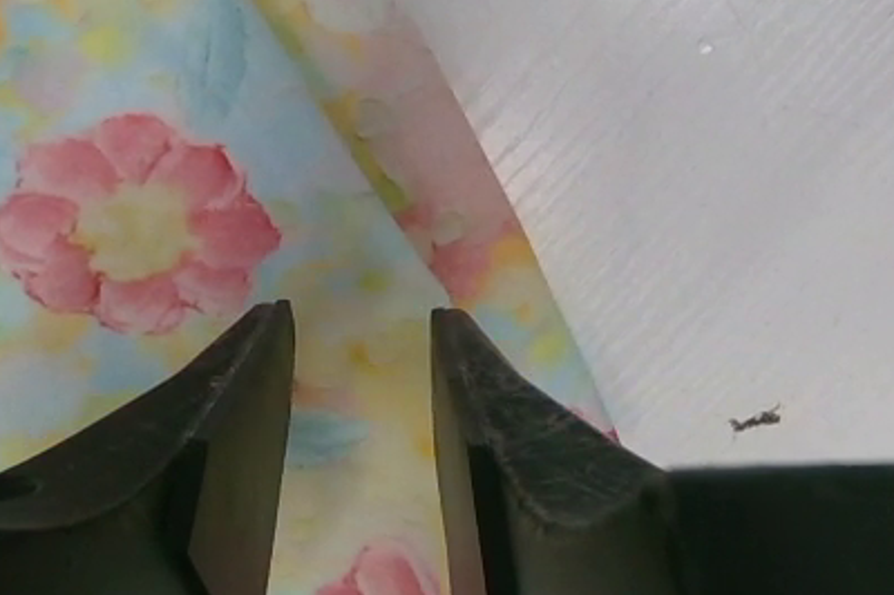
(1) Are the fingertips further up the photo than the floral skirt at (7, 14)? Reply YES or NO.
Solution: NO.
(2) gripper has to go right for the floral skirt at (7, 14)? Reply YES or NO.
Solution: NO.
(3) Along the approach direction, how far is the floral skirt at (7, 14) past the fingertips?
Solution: 4.5 centimeters.
